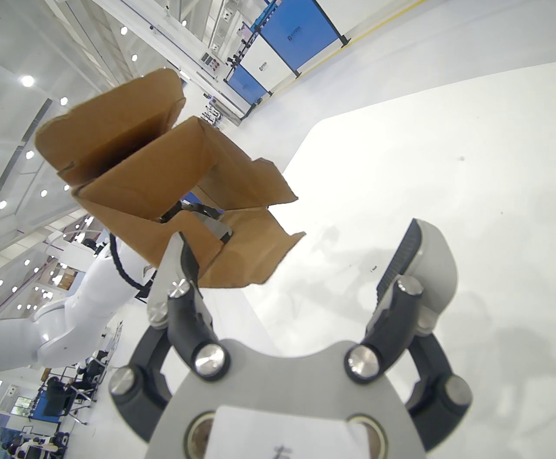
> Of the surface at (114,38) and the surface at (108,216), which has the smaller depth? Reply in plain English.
Out of the surface at (114,38) and the surface at (108,216), closest to the camera is the surface at (108,216).
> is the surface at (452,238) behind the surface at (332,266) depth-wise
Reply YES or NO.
NO
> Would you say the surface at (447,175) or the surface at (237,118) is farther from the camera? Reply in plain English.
When the surface at (447,175) and the surface at (237,118) are compared by camera distance, the farther is the surface at (237,118).
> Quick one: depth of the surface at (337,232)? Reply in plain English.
From the lens, the surface at (337,232) is about 0.404 meters away.
